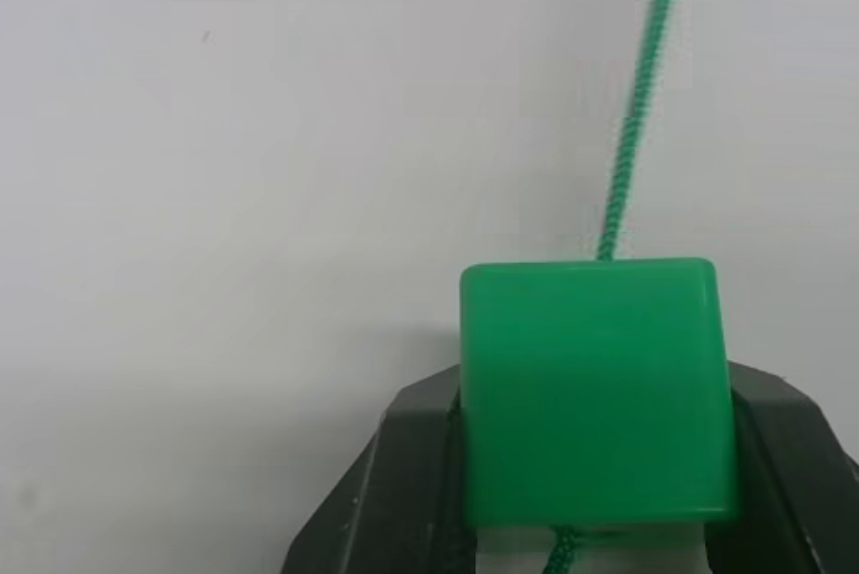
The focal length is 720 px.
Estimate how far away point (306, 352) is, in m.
0.11
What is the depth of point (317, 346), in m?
0.11
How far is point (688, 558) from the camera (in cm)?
8.5
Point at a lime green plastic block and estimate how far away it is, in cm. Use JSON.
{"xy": [597, 397], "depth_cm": 7.5}
